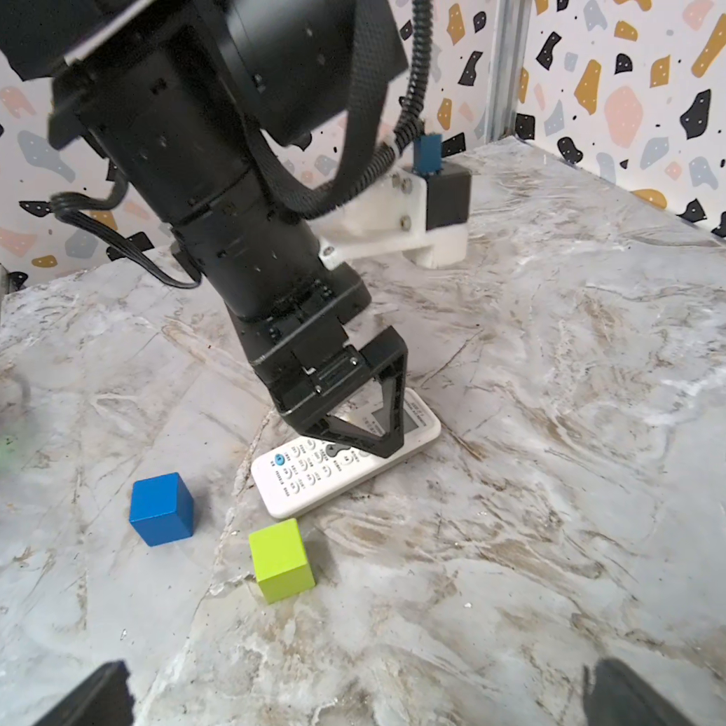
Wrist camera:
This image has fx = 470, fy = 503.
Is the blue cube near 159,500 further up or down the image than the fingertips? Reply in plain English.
The blue cube near 159,500 is further up in the image.
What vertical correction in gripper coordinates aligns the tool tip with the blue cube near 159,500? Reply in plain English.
It's 3.7 inches down in the gripper's frame.
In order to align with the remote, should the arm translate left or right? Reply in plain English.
Pretty sure it's left.
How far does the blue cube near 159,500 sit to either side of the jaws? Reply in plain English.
It comes to 4.9 inches left.
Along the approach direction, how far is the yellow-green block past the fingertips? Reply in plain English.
Approx. 6.0 inches.
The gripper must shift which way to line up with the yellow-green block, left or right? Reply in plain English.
From what I can see, left.
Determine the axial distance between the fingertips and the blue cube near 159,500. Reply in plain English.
Roughly 7.3 inches.
